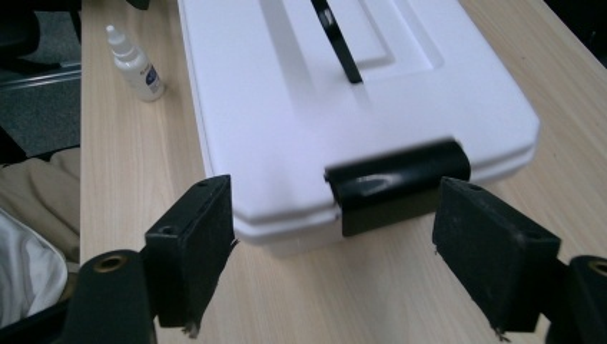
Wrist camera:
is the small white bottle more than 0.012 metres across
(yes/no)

Yes.

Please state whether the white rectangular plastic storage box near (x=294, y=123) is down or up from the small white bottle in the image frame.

Down.

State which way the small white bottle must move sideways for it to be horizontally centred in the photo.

Right.

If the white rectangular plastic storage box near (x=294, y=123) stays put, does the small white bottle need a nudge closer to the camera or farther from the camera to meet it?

Closer.

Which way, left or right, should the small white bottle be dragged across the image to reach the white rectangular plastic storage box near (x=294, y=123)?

Right.

